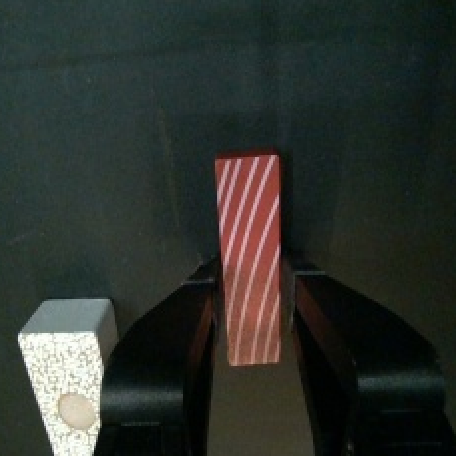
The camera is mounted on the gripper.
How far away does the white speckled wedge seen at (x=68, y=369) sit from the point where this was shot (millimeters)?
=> 136 mm
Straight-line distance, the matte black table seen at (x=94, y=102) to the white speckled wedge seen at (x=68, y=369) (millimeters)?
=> 86 mm
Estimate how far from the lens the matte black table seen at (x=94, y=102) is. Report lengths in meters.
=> 0.122 m
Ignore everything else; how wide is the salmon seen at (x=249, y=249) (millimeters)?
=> 24 mm
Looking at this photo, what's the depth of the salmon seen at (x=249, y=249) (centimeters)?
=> 12.7 cm
